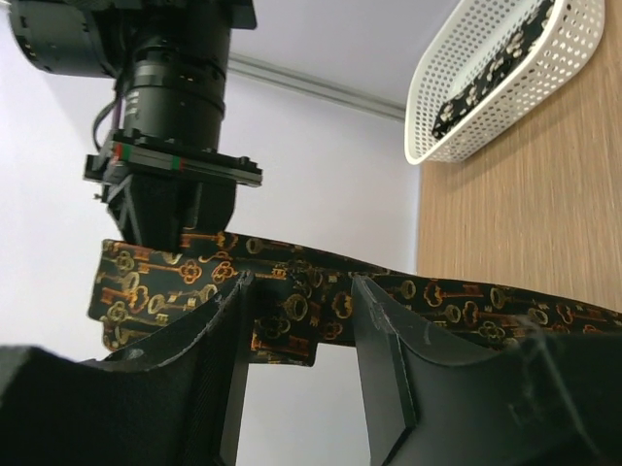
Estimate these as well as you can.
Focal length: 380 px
camera range to the surface at [540, 277]: 0.451m.
the surface at [559, 361] z distance from camera: 0.033m.
farther from viewpoint the surface at [5, 245] vs the surface at [428, 101]: The surface at [428, 101].
measured distance the surface at [467, 311] to the surface at [428, 101]: 0.656m.
the surface at [467, 311] depth estimate: 0.185m.
the surface at [418, 166] z-depth: 0.876m.
estimated 3D distance, the surface at [335, 205] to the surface at [418, 166]: 0.231m.
